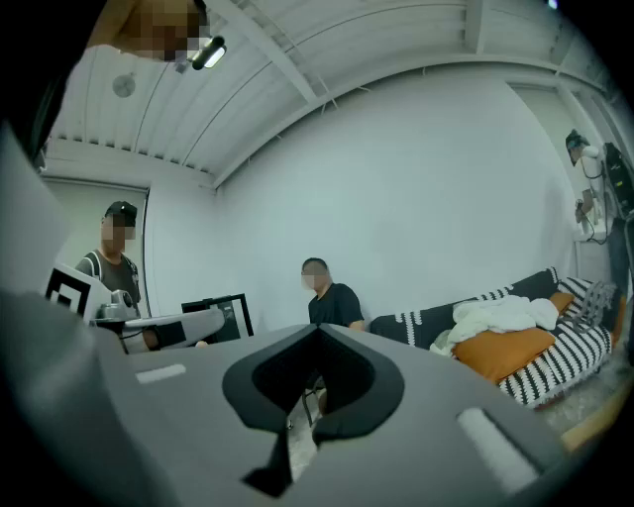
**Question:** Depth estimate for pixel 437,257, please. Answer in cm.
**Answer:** From where the picture was taken, pixel 437,257 is about 86 cm away.

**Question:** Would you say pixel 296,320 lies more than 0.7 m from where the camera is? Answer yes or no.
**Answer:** Yes

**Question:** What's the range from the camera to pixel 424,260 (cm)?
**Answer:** Pixel 424,260 appears at a camera distance of 90 cm.

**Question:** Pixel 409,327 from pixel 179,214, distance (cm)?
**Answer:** Pixel 179,214 lies at a distance from pixel 409,327 of about 274 cm.

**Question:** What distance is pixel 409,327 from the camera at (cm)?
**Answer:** The estimated depth of pixel 409,327 from the camera is 87 cm.

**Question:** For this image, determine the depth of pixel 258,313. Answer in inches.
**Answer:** From where the picture was taken, pixel 258,313 is about 65 in away.

